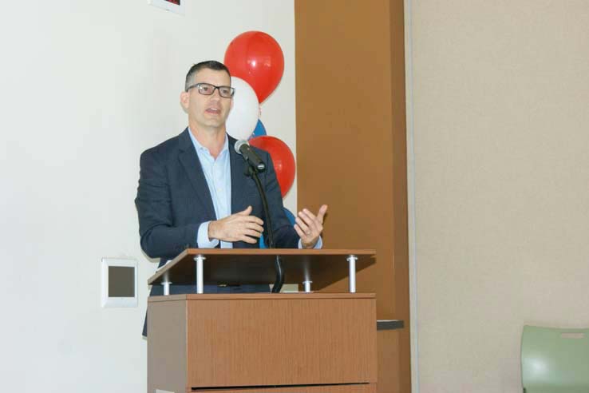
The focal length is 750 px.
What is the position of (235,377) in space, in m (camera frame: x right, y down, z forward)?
(-0.15, 0.47, 1.95)

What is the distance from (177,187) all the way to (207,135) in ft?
0.91

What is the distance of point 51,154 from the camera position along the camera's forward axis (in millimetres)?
3494

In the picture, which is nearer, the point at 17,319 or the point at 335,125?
the point at 17,319

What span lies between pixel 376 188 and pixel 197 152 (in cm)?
171

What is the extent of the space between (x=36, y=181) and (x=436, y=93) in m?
2.30

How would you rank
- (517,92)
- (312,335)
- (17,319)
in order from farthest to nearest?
(517,92) > (17,319) > (312,335)

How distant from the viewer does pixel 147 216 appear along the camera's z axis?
104 inches

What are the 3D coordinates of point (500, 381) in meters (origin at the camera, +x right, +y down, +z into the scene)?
(1.09, 0.97, 3.95)

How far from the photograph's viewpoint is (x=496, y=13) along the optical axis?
13.6ft

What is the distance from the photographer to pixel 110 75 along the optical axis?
12.5ft

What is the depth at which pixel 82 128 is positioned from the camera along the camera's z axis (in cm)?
365

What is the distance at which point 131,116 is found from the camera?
3.90 meters

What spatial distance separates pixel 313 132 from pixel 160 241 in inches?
96.6

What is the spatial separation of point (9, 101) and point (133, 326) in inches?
49.0

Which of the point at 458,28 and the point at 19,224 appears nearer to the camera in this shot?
the point at 19,224

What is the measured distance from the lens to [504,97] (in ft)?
13.4

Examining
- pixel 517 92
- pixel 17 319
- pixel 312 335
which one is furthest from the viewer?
pixel 517 92

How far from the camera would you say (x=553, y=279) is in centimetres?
379

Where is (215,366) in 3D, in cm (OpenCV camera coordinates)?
(-20, 44, 193)

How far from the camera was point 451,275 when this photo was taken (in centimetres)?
420

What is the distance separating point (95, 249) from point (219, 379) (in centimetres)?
188
